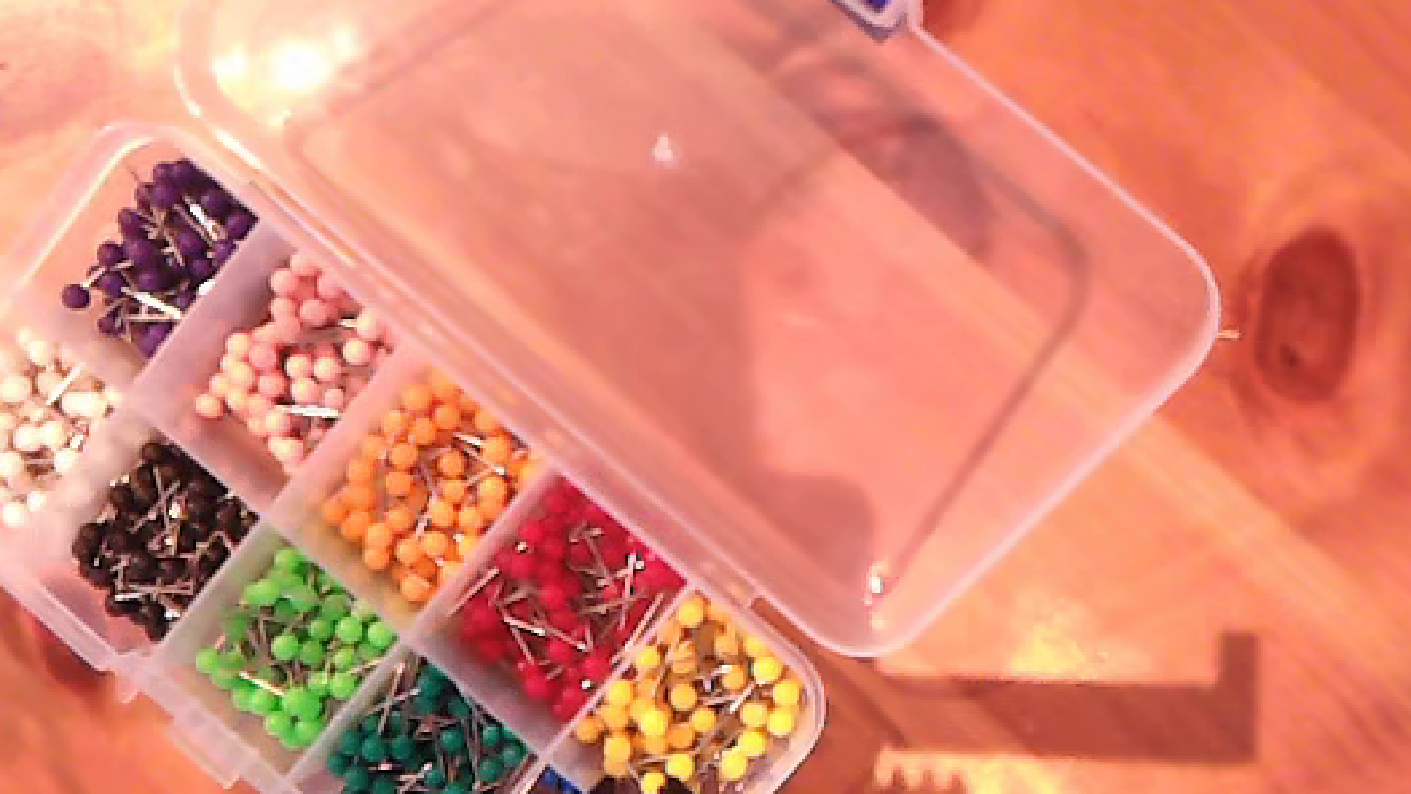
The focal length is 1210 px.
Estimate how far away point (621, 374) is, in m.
0.176
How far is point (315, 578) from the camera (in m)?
0.177
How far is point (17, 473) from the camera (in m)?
0.178
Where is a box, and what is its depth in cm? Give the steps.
Location: (784, 293)
Endpoints: (181, 66), (865, 652)
Size in pixels = sqrt((865 - 181)^2 + (652 - 66)^2) = 901 px
True size ≈ 13.1 cm
Depth = focal length * true size / size in pixels = 1210 * 13.1 / 901 = 17.6 cm
